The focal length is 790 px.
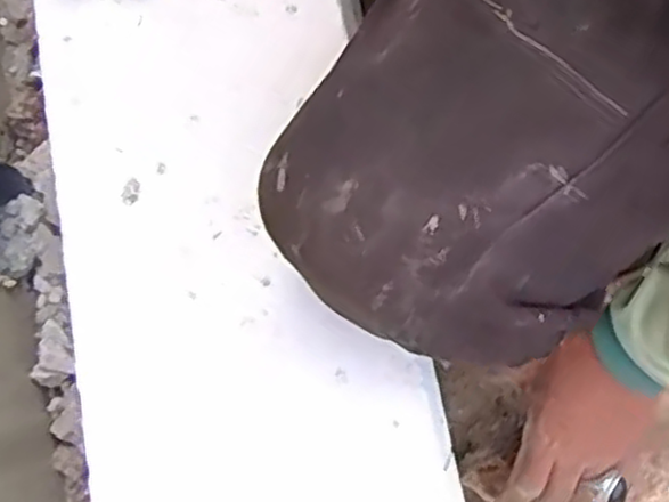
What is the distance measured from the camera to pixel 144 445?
1.566ft

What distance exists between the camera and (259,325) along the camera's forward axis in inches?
18.78

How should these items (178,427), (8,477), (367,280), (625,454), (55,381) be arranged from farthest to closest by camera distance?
(55,381)
(8,477)
(625,454)
(178,427)
(367,280)

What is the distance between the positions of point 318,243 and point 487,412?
1.162 feet

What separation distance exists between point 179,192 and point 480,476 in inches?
12.46

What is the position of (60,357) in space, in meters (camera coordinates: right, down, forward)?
(-0.215, 0.082, 0.671)

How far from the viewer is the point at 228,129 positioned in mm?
503

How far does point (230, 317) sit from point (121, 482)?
108 mm

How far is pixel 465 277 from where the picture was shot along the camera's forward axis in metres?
0.337

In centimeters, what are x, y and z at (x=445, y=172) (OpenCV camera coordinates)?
(4.7, -3.3, 32.4)

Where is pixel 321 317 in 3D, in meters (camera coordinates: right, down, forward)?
(-0.006, 0.037, 0.472)

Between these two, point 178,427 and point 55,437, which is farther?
point 55,437

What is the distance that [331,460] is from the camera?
1.518 feet

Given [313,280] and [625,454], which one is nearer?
[313,280]

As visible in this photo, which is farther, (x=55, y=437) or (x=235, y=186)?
(x=55, y=437)

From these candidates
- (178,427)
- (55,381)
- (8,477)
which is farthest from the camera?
(55,381)

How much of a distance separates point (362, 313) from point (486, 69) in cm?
12.3

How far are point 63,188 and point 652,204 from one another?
349 millimetres

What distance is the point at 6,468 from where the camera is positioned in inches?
24.42

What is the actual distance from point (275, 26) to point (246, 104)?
0.055 meters

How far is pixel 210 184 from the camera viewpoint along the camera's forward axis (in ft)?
1.636

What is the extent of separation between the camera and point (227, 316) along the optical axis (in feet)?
1.575

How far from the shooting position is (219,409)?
47.5 cm
